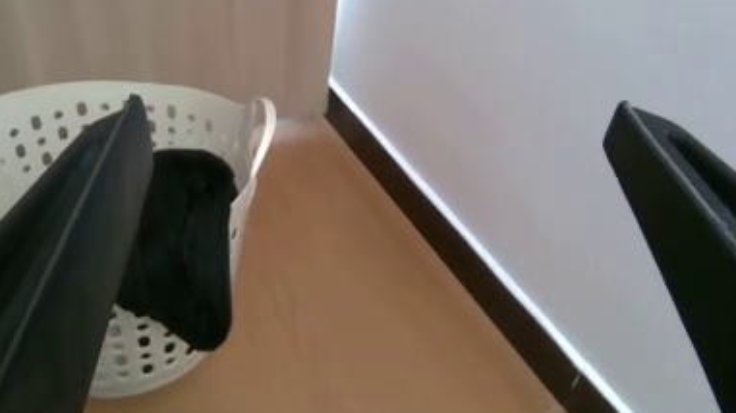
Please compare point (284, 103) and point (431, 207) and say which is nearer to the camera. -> point (431, 207)
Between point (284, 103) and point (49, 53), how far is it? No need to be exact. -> 485 millimeters
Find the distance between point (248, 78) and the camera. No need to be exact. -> 1226 millimeters
